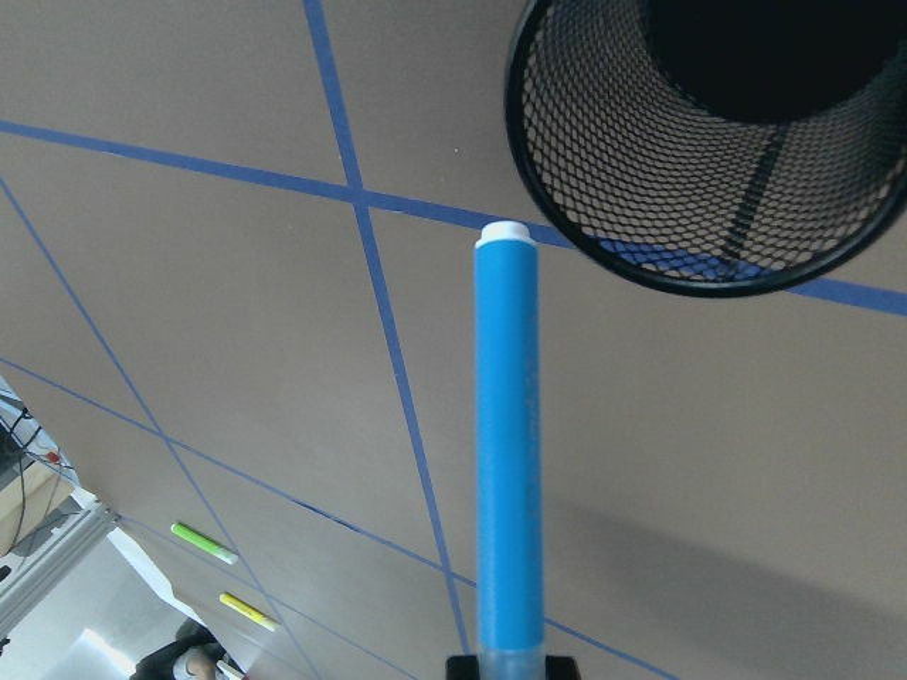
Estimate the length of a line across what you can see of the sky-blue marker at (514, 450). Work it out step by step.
True size ≈ 1.3 cm
Edges: (478, 450), (539, 450)
Size in pixels = 539 - 478 = 61 px
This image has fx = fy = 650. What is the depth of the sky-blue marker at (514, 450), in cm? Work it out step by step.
Distance from the camera = focal length · true size / size in pixels = 650 · 1.3 / 61 = 13.9 cm
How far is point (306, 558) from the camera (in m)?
0.819
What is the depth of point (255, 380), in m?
0.559
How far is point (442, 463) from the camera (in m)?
0.490
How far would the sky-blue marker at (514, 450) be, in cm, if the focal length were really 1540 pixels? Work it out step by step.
Distance from the camera = focal length · true size / size in pixels = 1540 · 1.3 / 61 = 32.8 cm
